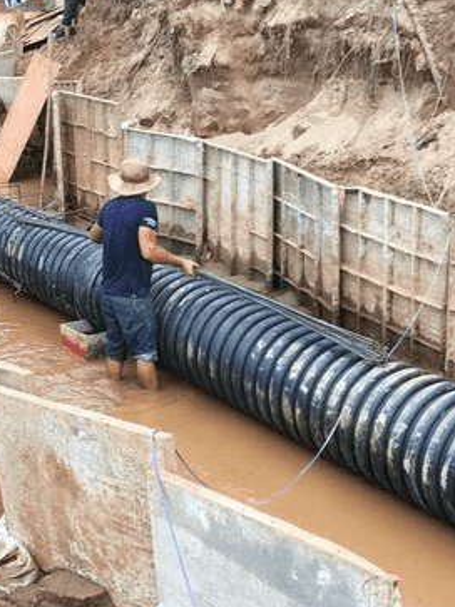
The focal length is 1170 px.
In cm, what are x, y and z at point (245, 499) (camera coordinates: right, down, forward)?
(12, 134, 801)

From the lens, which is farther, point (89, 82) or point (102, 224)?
point (89, 82)

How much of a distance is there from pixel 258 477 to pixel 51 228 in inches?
165

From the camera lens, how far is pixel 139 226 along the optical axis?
8.71m

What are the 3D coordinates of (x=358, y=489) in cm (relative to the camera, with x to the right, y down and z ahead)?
(90, 128, 812)

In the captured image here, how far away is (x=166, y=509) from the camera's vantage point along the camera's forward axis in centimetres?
629

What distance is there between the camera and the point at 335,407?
26.3 ft

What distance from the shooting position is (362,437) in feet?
25.7

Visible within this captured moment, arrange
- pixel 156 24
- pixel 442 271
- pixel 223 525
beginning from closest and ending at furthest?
pixel 223 525 → pixel 442 271 → pixel 156 24

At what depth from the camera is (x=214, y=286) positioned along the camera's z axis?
9.66 metres

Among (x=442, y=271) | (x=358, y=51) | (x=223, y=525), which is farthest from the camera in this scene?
(x=358, y=51)

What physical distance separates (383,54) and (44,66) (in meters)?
6.28

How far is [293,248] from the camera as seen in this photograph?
33.6 feet

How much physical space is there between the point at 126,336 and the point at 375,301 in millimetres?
1983

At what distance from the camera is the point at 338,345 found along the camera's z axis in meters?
8.57

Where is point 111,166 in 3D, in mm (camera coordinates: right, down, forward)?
(-1293, -1513, 13071)

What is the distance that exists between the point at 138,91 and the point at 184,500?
848 cm

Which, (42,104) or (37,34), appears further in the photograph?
(37,34)

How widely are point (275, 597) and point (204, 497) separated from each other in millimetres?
638

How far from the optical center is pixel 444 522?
761 centimetres

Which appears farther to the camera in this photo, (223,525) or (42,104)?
(42,104)

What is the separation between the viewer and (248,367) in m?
8.70

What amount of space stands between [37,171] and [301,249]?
6327 millimetres
